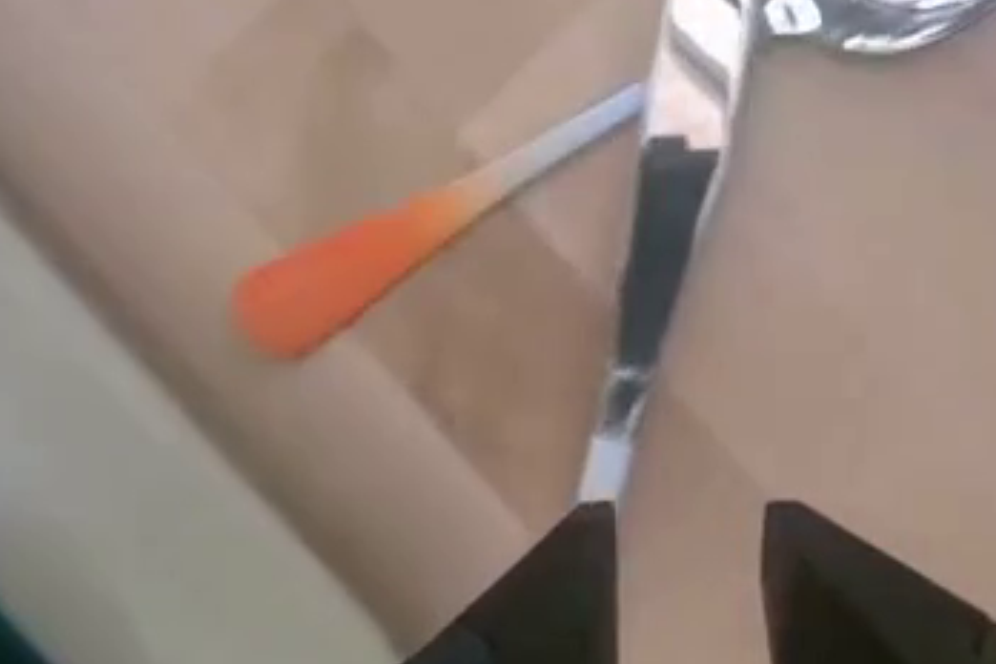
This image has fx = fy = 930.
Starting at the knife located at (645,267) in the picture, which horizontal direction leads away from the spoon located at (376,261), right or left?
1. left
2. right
2

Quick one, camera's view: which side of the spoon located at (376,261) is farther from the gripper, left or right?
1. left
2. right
1

